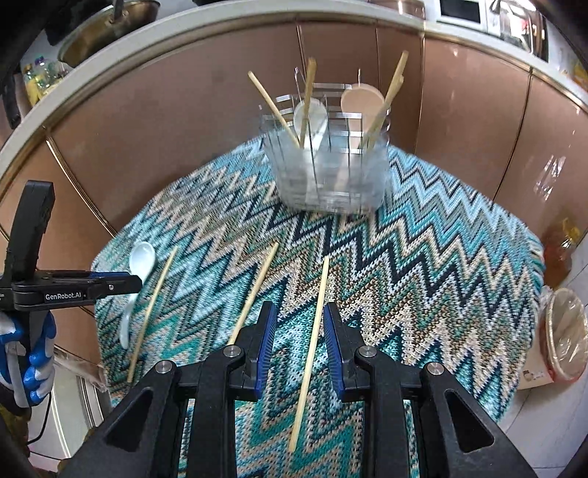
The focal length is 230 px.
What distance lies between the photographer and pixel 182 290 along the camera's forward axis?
24.2 cm

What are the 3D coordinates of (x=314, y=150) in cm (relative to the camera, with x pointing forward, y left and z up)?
(21.6, -1.5, 10.2)

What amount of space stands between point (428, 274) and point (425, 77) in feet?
2.99

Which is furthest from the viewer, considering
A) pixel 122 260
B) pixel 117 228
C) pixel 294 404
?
pixel 117 228

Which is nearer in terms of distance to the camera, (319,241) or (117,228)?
(319,241)

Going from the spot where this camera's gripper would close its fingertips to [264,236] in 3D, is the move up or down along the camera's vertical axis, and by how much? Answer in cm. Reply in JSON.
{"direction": "up", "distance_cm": 5.3}

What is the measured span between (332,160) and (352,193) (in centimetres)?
4.7

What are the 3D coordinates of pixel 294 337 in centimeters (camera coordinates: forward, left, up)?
(19.5, 0.4, -7.9)

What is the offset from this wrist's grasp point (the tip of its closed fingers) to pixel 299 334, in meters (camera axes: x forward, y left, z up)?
(0.067, 0.001, -0.039)

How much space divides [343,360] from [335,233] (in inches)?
7.85

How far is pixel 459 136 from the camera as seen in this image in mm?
665

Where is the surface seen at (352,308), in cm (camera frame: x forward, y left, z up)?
(20.3, -5.0, -5.4)

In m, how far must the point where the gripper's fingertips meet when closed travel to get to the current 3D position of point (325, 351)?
0.08

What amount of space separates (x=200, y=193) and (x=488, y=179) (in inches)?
39.83

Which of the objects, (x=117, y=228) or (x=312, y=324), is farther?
(x=117, y=228)

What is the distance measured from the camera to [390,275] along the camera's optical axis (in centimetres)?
21.8

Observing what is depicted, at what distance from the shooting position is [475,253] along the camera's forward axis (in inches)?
8.39

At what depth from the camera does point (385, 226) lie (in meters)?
0.26

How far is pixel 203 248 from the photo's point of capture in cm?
27.9

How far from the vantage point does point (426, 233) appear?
0.24 metres

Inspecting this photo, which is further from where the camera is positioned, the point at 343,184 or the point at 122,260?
the point at 122,260

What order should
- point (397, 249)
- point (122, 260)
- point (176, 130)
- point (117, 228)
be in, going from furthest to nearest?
point (117, 228), point (176, 130), point (122, 260), point (397, 249)

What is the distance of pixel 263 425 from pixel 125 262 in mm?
314

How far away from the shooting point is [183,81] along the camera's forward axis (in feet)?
0.96

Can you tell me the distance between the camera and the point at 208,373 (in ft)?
0.21

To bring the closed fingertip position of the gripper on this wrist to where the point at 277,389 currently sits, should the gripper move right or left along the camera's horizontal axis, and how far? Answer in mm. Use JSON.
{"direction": "left", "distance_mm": 20}

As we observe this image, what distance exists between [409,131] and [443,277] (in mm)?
878
